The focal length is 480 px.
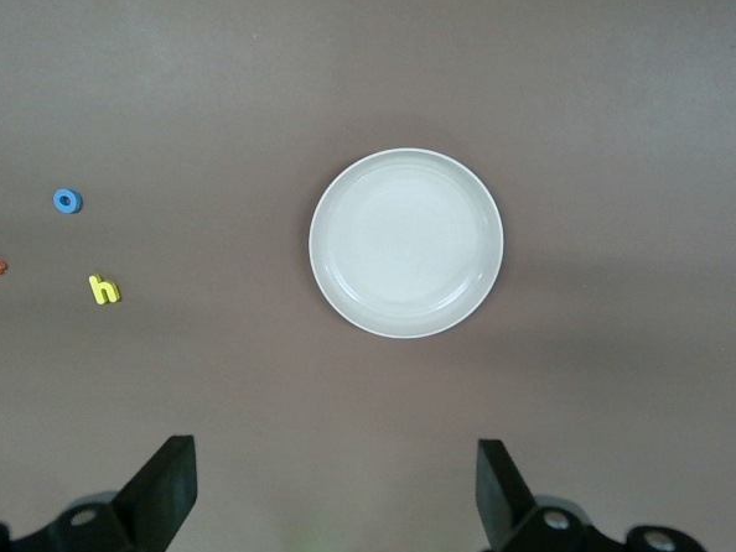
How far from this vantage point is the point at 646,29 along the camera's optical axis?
451 mm

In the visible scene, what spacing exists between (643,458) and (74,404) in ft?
2.278

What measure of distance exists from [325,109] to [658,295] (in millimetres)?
410

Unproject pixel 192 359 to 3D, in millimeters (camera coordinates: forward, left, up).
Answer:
(560, 205, -98)

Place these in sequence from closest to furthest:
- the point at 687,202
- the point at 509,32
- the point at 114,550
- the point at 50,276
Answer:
1. the point at 114,550
2. the point at 509,32
3. the point at 687,202
4. the point at 50,276

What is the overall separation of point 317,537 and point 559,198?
0.515 meters

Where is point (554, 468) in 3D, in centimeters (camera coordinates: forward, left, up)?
(58.1, -22.8, -23.6)

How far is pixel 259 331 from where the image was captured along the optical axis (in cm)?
54.8

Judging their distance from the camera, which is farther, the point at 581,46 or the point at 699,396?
the point at 699,396

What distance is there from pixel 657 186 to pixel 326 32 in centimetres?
36.9

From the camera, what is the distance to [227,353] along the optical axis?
1.827 ft

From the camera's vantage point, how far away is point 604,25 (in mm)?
451

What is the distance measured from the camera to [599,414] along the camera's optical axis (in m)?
0.560

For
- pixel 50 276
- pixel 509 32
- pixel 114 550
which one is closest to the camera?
pixel 114 550

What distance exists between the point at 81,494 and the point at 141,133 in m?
0.470

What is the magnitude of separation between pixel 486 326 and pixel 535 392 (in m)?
0.104

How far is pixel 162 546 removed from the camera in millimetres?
125

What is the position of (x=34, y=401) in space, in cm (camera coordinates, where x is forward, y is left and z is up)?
(58.3, 40.7, -15.3)

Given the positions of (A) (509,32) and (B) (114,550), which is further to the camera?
(A) (509,32)

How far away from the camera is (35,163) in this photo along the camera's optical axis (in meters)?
0.505

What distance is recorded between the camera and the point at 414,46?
0.462m

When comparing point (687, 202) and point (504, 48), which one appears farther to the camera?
point (687, 202)

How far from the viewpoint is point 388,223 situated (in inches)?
19.86
